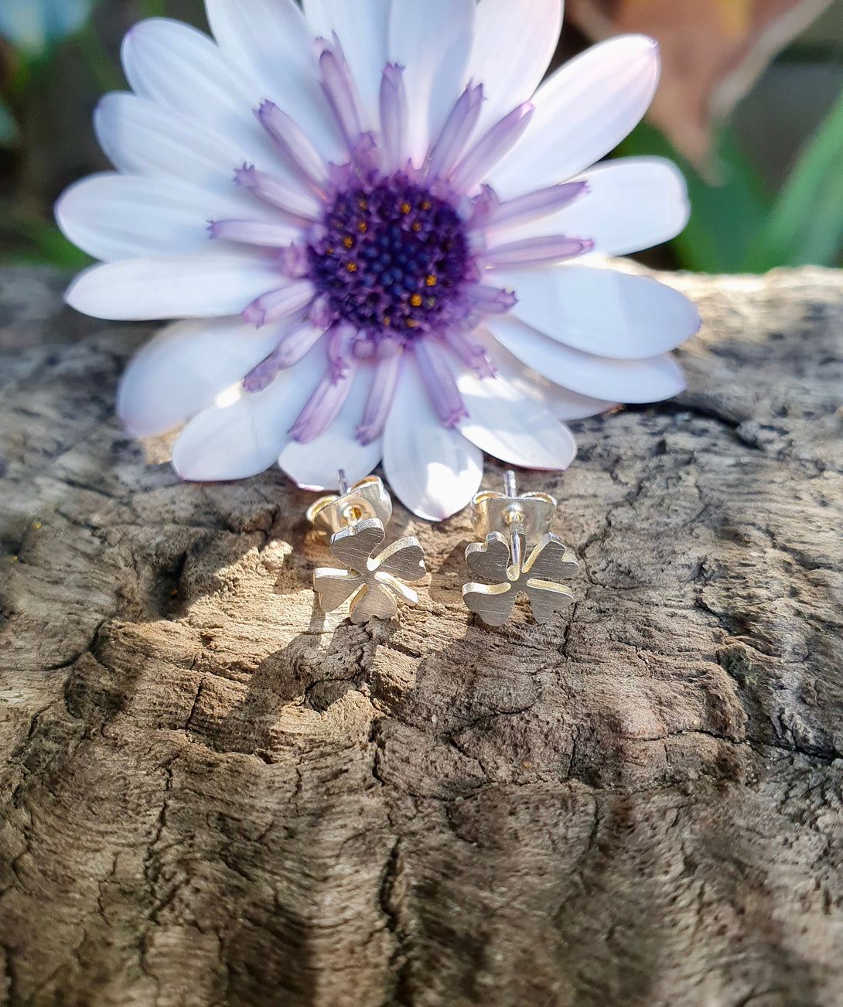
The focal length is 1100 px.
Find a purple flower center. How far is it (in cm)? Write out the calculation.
Location: (392, 259)
Endpoints: (336, 199), (450, 321)
Size in pixels = √((450 − 336)² + (321 − 199)²) = 167 px
Real size ≈ 1.4 cm
Distance from the camera = focal length × real size / size in pixels = 1100 × 1.4 / 167 = 9.2 cm
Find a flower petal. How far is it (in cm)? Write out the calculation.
Location: (172, 286)
Endpoints: (64, 296), (278, 278)
Size in pixels = √((278 − 64)² + (296 − 278)²) = 215 px
Real size ≈ 1.7 cm
Distance from the camera = focal length × real size / size in pixels = 1100 × 1.7 / 215 = 8.7 cm
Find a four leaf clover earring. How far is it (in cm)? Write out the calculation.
Location: (510, 552)
Endpoints: (510, 471), (537, 620)
Size in pixels = √((537 − 510)² + (620 − 471)²) = 151 px
Real size ≈ 1.2 cm
Distance from the camera = focal length × real size / size in pixels = 1100 × 1.2 / 151 = 8.7 cm
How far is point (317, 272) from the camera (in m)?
0.091
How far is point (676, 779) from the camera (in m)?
0.075
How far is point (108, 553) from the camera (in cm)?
8.8
